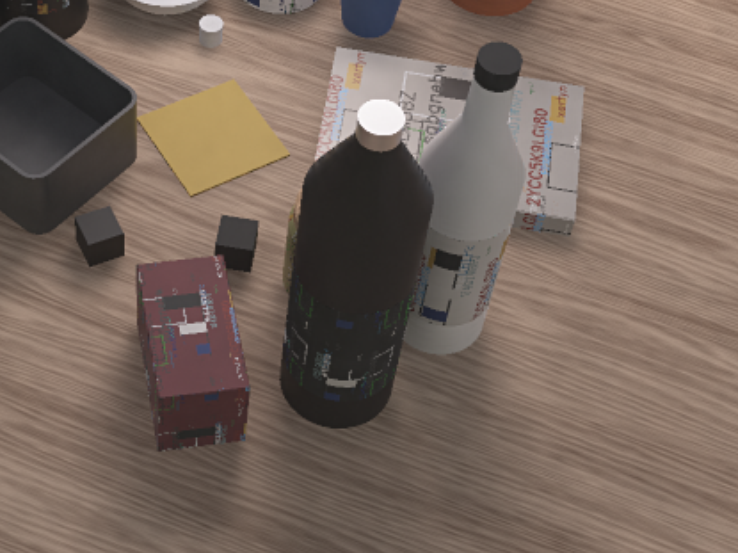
Query: The bin located at (31, 123) is how far from the camera? A rough figure will do.
Result: 143 centimetres
Query: From the viewpoint of this shot, is the tile located at (212, 137) under 200 centimetres away? Answer yes or no.
Result: Yes
Query: Work out how far the spot at pixel (246, 176) is from the camera's viewpoint. A rough figure will do.
Result: 142 centimetres
Query: What's the depth of the spot at pixel (511, 68) in this frame? A rough figure will do.
Result: 111 centimetres
Query: If you measured from the camera, would the spot at pixel (376, 123) or the spot at pixel (248, 2) be closer?
Result: The spot at pixel (376, 123)
Query: How far is the spot at pixel (315, 425) from me, looking through this camera? A rough figure will do.
Result: 129 centimetres
